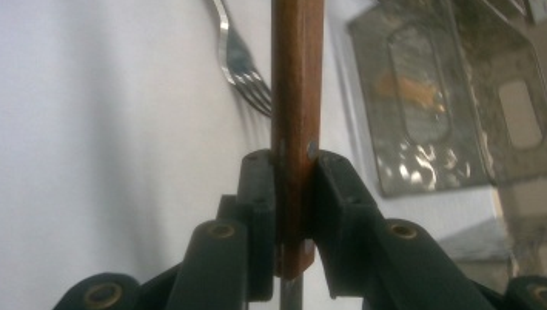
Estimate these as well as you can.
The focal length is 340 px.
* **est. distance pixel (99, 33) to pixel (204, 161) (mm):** 73
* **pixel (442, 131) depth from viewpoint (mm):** 219
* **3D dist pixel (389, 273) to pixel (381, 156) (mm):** 202
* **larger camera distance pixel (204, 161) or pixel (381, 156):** pixel (381, 156)
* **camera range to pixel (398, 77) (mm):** 243
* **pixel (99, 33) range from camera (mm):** 142
